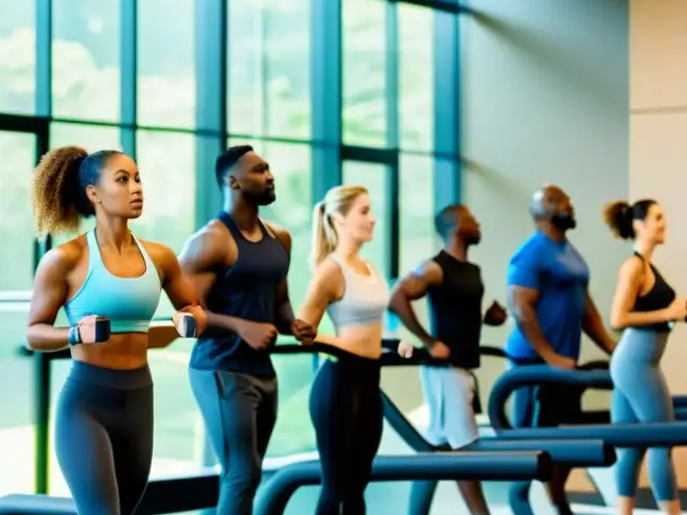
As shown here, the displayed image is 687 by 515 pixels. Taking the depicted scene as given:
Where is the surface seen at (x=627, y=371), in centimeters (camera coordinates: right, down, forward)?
(123, 49, 661)

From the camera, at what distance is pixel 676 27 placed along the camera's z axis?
989 cm

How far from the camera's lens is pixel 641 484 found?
9928 millimetres

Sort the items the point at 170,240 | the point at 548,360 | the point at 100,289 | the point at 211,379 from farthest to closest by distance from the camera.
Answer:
the point at 170,240
the point at 548,360
the point at 211,379
the point at 100,289

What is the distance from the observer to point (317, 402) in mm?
5095

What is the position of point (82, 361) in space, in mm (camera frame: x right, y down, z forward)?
(-696, 278, 4033)

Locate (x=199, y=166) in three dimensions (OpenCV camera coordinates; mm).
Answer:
(-912, -575, 9673)

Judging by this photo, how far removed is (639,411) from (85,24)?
13.8 ft

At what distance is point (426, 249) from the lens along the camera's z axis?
449 inches

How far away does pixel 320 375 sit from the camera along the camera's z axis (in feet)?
16.8

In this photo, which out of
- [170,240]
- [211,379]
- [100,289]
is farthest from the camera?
[170,240]

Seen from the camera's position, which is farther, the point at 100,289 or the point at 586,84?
the point at 586,84

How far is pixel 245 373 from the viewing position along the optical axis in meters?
5.02

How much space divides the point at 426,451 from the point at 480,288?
0.72 meters

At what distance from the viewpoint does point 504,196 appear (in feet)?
35.5

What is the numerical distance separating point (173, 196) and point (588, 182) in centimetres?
285

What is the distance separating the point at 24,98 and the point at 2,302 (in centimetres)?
117

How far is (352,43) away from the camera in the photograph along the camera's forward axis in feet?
35.0

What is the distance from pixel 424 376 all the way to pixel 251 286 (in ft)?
5.16

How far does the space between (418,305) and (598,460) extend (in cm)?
570

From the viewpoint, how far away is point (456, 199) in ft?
36.4

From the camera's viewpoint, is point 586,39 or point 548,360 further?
point 586,39

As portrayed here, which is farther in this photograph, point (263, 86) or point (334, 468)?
point (263, 86)
